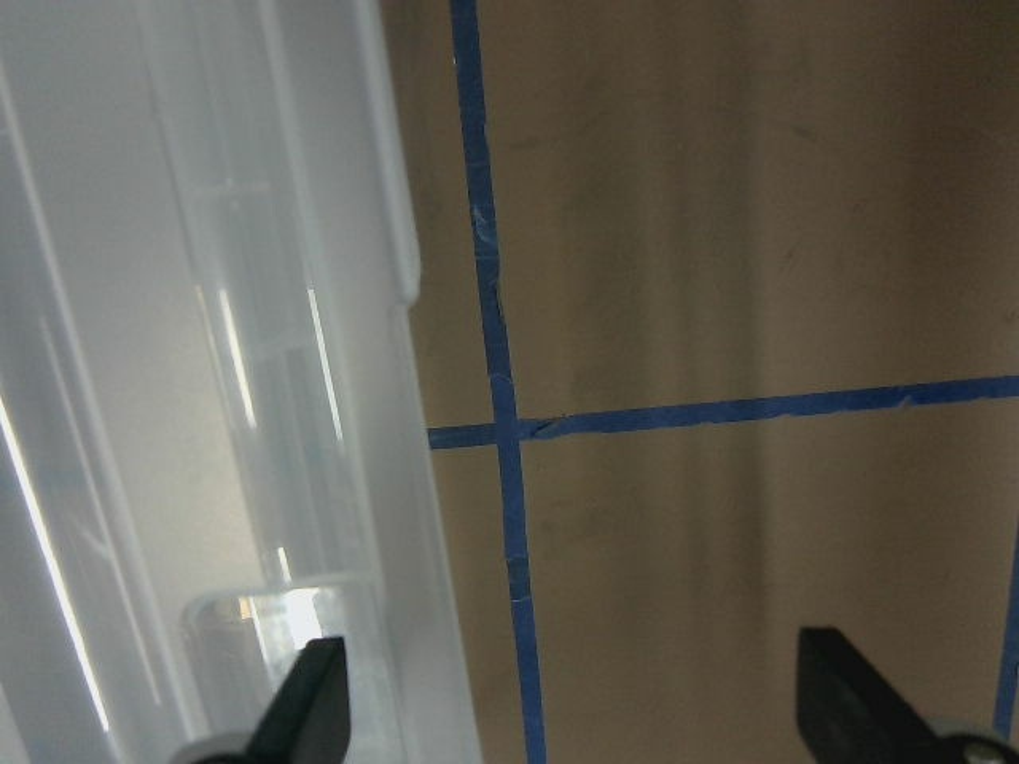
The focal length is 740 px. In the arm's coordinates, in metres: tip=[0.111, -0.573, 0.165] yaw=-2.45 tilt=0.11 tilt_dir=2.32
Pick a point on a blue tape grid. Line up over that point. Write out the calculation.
Blue tape grid: at (503, 433)
Spot straight below the gripper: (537, 431)
Error right in the image ≈ -0.015 m
Error up in the image ≈ -0.002 m
Image right, in the arm's axes = (cos(yaw), sin(yaw)) = (cos(-2.45), sin(-2.45)) = (-0.770, -0.638)
Image up, in the arm's axes = (-sin(yaw), cos(yaw)) = (0.638, -0.770)
Move = error right · image right + error up · image up = -0.015 · (-0.770, -0.638) + (-0.002) · (0.638, -0.770) = (0.010, 0.011) m
New position = tip + move = (0.111, -0.573) + (0.010, 0.011) = (0.121, -0.562) m
Distance to move = √(0.010² + 0.011²) = 0.015 m
Lined up before the move (within 0.02 m)? 0.015 < 0.02, so yes
